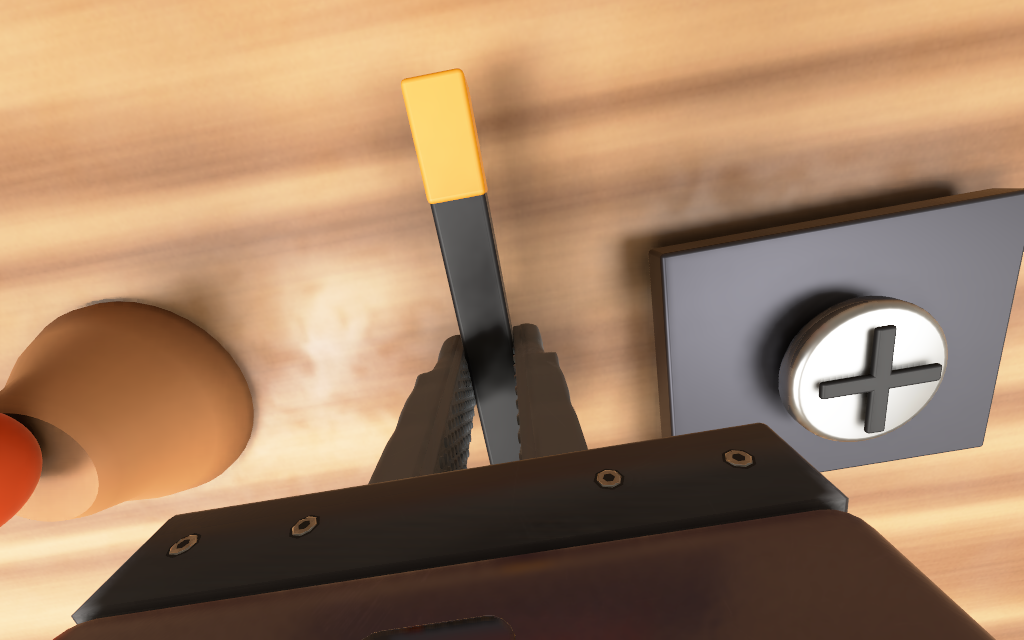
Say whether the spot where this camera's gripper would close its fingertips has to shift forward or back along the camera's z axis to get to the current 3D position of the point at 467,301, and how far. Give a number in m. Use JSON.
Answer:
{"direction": "back", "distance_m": 0.031}

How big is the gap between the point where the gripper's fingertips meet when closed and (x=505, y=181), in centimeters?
8.1

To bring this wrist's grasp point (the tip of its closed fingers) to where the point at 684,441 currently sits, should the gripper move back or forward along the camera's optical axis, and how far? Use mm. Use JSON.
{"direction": "back", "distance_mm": 114}

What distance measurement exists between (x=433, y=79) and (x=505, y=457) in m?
0.146

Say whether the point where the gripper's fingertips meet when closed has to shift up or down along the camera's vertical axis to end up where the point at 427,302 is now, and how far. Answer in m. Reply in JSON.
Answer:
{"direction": "up", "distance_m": 0.024}

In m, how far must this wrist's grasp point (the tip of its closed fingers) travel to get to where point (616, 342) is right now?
0.071

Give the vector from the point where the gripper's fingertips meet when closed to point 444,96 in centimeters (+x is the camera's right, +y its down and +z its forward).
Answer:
(-1.4, -8.8, -5.3)

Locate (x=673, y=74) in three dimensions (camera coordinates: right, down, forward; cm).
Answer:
(7.1, -10.8, 17.8)

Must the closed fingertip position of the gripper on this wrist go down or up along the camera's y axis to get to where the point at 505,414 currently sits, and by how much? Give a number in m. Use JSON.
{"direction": "down", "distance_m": 0.024}

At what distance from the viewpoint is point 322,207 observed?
19.2 cm

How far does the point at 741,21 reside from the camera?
0.173 meters

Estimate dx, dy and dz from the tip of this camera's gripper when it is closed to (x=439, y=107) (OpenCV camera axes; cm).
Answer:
(-1.6, -8.5, -5.2)

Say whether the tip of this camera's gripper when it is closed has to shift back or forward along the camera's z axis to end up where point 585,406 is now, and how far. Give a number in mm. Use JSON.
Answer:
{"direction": "forward", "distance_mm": 42}

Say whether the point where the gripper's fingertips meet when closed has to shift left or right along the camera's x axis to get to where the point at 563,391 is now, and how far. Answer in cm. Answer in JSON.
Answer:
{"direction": "right", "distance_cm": 2.2}

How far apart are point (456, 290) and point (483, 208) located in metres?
0.032

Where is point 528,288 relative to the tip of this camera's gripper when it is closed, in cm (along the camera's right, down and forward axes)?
(1.6, -3.1, 2.1)

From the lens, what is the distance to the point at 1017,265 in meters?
0.181

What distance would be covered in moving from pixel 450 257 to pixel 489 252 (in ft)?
0.047

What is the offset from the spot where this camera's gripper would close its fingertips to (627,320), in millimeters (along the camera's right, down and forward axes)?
(68, -15, 28)

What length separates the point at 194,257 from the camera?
0.197 metres
